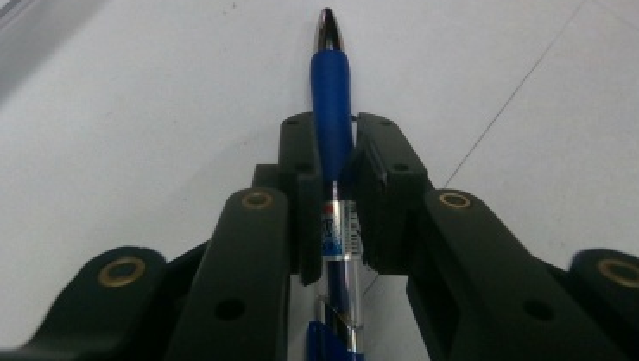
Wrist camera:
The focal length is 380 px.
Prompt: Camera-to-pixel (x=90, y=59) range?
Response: Roughly 11.3 centimetres.

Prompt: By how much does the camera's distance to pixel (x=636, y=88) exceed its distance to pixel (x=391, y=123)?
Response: Roughly 2.3 centimetres.

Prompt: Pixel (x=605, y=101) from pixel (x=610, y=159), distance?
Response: Roughly 2.0 centimetres.

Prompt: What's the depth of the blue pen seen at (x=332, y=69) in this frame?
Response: Roughly 9.8 centimetres.

